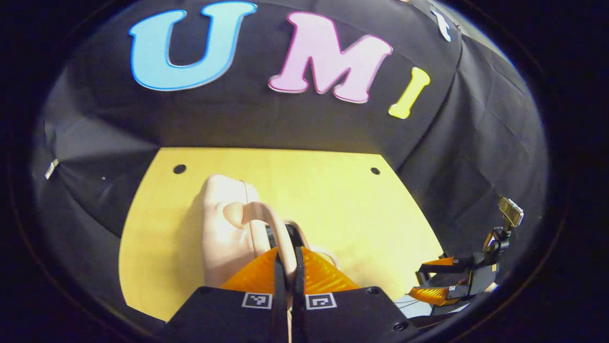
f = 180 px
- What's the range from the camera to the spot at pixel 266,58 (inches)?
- 14.9 inches.
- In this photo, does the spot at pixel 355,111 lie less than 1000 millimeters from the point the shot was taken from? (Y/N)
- Y.
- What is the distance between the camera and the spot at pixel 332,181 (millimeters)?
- Looks like 605 millimeters.
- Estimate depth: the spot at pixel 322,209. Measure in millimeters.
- 502 millimeters from the camera.
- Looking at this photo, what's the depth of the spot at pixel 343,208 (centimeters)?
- Its depth is about 52.3 centimeters.
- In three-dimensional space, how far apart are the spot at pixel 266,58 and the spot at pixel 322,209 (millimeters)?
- It's about 529 millimeters.
